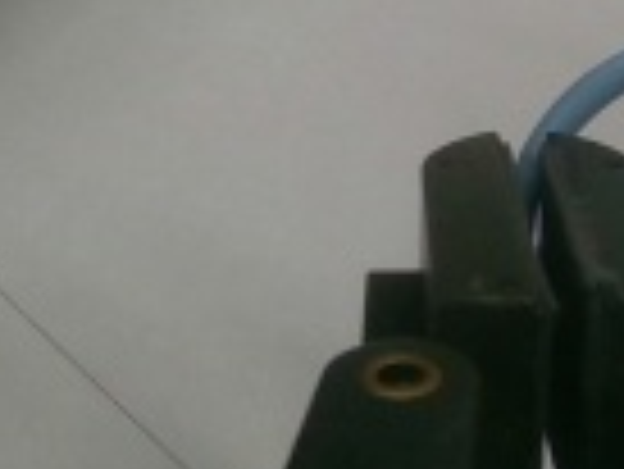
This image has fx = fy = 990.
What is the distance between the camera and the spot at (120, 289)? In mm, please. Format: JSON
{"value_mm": 233}
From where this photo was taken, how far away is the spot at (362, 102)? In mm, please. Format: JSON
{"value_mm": 251}
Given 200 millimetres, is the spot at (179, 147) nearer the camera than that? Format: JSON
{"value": false}
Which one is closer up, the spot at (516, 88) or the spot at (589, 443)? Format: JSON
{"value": "spot at (589, 443)"}
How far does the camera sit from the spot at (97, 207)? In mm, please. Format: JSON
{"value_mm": 246}
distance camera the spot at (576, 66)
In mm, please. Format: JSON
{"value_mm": 248}
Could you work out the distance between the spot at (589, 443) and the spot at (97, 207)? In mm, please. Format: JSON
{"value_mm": 188}
